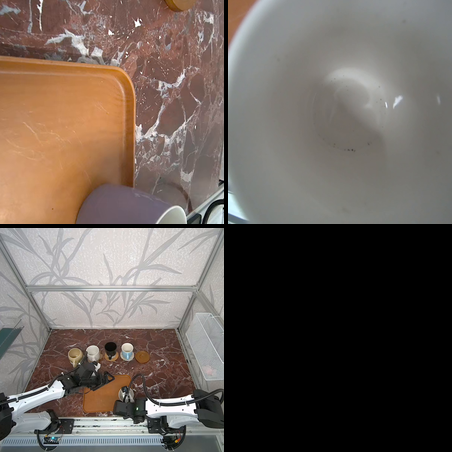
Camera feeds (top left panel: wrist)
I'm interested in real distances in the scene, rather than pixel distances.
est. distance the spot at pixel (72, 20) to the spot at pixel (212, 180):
20 inches.
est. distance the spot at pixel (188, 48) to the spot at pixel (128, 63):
6 inches.
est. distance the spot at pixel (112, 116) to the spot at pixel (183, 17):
8 inches.
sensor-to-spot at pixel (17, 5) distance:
7 inches.
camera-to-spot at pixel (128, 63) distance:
10 inches.
